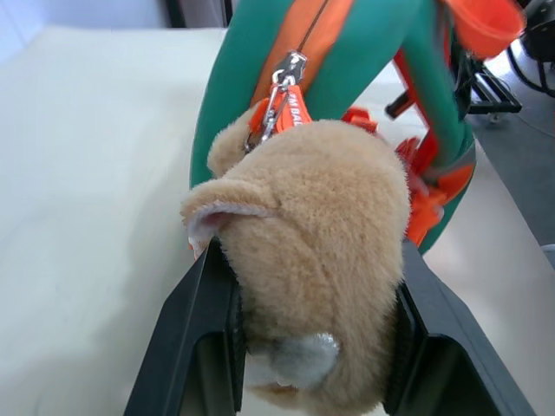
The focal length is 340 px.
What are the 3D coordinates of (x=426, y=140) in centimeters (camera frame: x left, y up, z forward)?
(-10.4, 4.8, 23.8)

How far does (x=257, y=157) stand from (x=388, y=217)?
0.103ft

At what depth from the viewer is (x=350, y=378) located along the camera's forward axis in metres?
0.065

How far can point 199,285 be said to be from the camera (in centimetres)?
6.6

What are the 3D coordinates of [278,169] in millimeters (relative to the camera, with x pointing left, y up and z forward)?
(0, 8, 71)

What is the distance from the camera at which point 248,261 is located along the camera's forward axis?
6.6 centimetres

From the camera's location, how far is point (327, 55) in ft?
0.454

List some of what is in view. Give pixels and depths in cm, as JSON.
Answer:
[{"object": "orange zipper tag", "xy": [293, 107], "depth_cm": 11.9}]

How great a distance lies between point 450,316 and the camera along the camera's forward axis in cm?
6.1

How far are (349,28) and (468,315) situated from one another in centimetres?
11.9

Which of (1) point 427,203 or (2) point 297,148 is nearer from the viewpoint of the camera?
(2) point 297,148

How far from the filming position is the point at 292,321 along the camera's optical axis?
0.210 feet

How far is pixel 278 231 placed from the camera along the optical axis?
2.54 inches

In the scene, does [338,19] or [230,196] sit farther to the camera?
[338,19]

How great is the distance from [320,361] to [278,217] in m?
0.029

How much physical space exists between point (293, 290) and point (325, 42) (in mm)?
112

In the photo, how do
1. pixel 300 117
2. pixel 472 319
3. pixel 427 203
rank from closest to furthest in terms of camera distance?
pixel 472 319 → pixel 300 117 → pixel 427 203

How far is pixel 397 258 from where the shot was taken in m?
0.066
